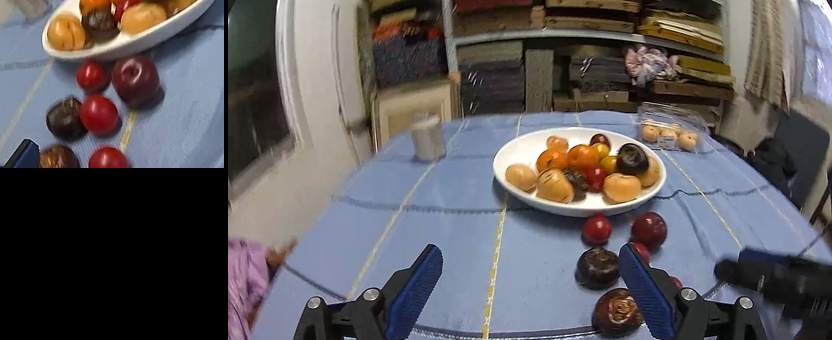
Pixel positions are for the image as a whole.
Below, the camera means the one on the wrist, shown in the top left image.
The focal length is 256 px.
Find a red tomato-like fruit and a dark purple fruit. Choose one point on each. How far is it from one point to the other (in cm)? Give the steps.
Red tomato-like fruit: at (109, 165), depth ~ 15.9 cm
Dark purple fruit: at (65, 118), depth ~ 21.1 cm
Offset in the image plane ~ 4.8 cm
Depth offset = 21.1 - 15.9 = 5.2 cm
Total distance = sqrt(offset in the image plane**2 + depth offset**2) = sqrt(4.8**2 + 5.2**2) = 7.1 cm
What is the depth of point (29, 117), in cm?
27.6
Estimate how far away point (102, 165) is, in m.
0.16
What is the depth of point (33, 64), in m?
0.37
